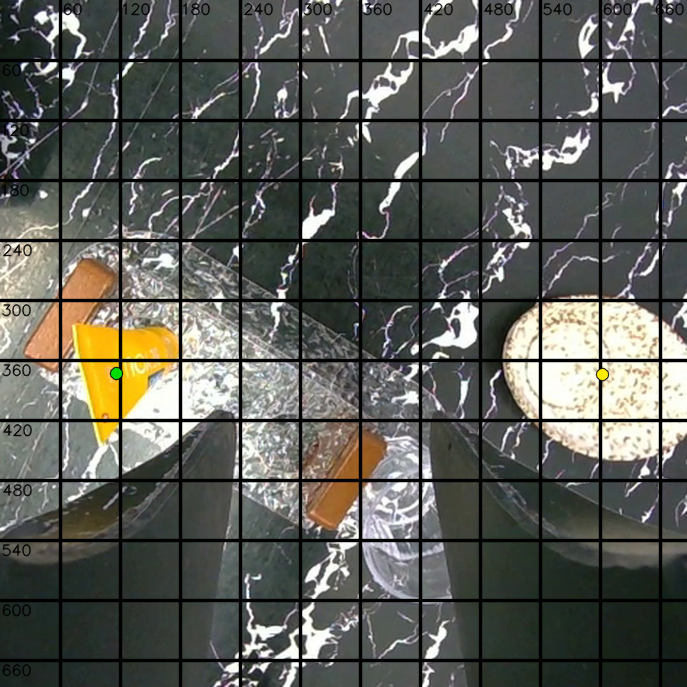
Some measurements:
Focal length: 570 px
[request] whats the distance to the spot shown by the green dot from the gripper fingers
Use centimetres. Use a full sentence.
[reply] The gap from the gripper tips to the spot shown by the green dot is around 12.5 cm.
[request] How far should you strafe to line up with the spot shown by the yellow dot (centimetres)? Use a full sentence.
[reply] The side-to-side move that centers the gripper on the spot shown by the yellow dot is 19.6 cm right.
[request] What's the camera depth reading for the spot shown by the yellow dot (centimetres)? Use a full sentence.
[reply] In this image, the depth of the spot shown by the yellow dot is roughly 42.1 cm.
